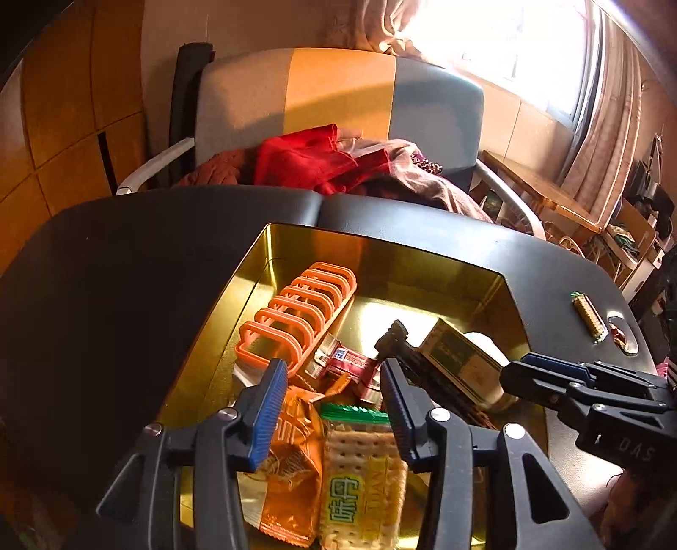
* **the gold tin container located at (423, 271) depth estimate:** 271 mm
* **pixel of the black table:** (127, 275)
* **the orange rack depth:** 177 mm
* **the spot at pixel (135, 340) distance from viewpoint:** 213 mm
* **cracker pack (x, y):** (360, 478)
